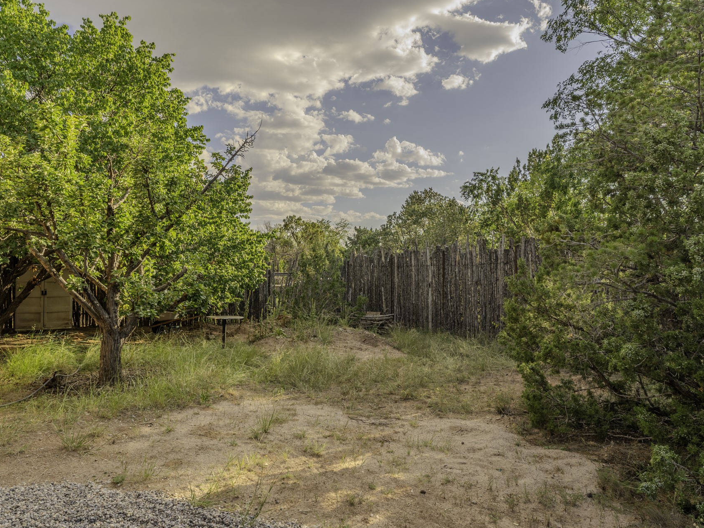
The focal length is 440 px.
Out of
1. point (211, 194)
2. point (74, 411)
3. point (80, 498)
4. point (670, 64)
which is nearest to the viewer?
point (80, 498)

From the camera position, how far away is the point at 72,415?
159 inches

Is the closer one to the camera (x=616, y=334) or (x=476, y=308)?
(x=616, y=334)

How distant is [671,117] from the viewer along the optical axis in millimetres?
3009

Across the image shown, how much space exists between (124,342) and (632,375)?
598 centimetres

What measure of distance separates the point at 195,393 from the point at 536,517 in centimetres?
361

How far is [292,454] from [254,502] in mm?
782

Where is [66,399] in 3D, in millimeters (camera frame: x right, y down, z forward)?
(-2989, 1420, 4501)

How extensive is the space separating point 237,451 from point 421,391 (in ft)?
8.43

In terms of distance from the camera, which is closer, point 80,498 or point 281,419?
point 80,498

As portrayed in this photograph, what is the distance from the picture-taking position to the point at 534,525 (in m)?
2.54

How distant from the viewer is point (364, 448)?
3.60 m

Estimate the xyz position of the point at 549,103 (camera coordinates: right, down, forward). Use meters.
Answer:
(4.68, -3.81, 10.45)

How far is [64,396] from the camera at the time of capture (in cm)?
463

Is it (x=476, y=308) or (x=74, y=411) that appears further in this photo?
(x=476, y=308)

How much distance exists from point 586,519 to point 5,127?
8504mm

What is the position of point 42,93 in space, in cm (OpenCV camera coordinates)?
(-552, -304, 756)

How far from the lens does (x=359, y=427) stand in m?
4.12

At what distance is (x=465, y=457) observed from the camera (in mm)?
3458

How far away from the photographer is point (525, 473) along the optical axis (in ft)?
10.3

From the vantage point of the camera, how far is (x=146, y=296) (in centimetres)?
464

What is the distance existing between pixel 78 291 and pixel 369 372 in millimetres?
3764

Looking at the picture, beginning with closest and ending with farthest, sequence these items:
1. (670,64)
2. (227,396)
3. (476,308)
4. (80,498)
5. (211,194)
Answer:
1. (80,498)
2. (670,64)
3. (227,396)
4. (211,194)
5. (476,308)
